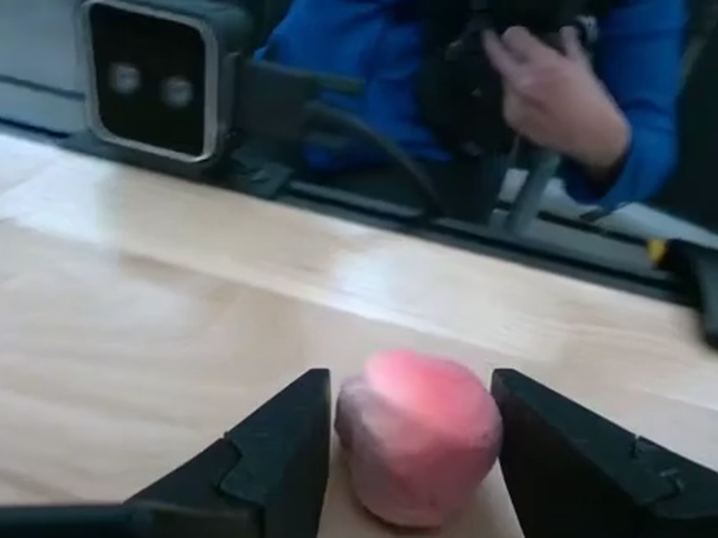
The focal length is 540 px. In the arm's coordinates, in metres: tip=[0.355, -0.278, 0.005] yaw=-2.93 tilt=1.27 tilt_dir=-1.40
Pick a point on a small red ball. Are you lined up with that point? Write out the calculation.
Small red ball: pixel (416, 435)
Spot straight below the gripper: (416, 397)
Offset right in the image ≈ -0.003 m
Offset up in the image ≈ -0.018 m
Image right, in the arm's axes = (cos(yaw), sin(yaw)) = (cos(-2.93), sin(-2.93)) = (-0.978, -0.210)
Image up, in the arm's axes = (-sin(yaw), cos(yaw)) = (0.210, -0.978)
Move = offset right × image right + offset up × image up = -0.003 × (-0.978, -0.210) + (-0.018) × (0.210, -0.978) = (-0.001, 0.018) m
Target = tip + move = (0.355, -0.278) + (-0.001, 0.018) = (0.354, -0.260) m
Length of the move = √((-0.001)² + 0.018²) = 0.018 m
Lined up (within 0.02 m)? 0.018 < 0.02, so yes
